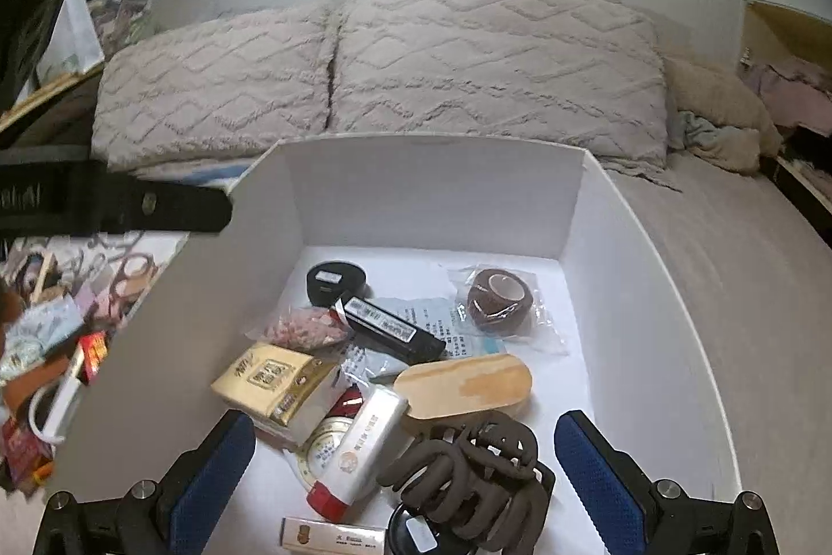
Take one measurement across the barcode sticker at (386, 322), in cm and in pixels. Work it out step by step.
Actual size ~ 5.2 cm
Edges: (346, 302), (413, 336)
Apparent size = sqrt((413 - 346)**2 + (336 - 302)**2) = 75 px
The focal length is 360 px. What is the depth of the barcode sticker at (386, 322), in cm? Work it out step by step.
Distance from the camera = focal length * actual size / apparent size = 360 * 5.2 / 75 = 25.0 cm
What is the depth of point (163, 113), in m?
0.533
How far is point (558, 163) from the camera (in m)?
0.249
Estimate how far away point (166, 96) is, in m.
0.526
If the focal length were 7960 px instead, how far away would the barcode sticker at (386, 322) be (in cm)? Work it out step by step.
Distance from the camera = focal length * actual size / apparent size = 7960 * 5.2 / 75 = 551.9 cm
